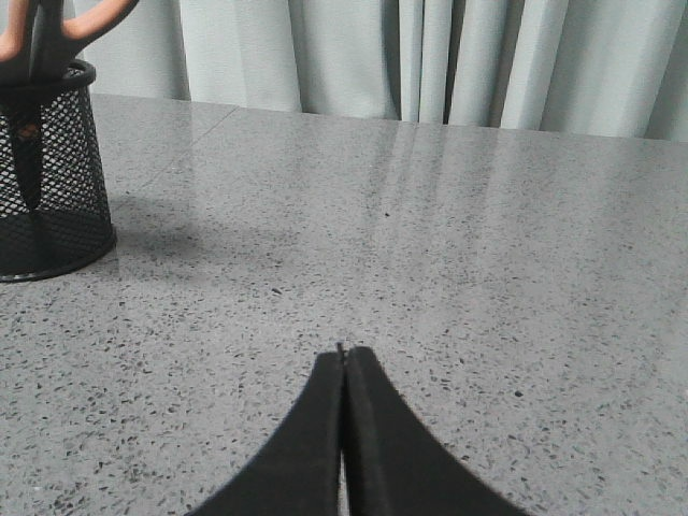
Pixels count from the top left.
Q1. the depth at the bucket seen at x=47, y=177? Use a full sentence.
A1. The camera is separated from the bucket seen at x=47, y=177 by 0.255m.

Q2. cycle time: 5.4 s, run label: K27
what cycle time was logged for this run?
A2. The logged cycle time was 5.4 s.

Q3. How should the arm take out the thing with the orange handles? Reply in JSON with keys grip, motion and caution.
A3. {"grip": "firmly by the orange handles", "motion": "lift straight up and slowly", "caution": "don't tip the holder, and watch for a possible sharp end"}

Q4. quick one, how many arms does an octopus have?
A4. eight

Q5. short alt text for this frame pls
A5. Mostly empty speckled countertop

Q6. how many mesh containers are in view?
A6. just one

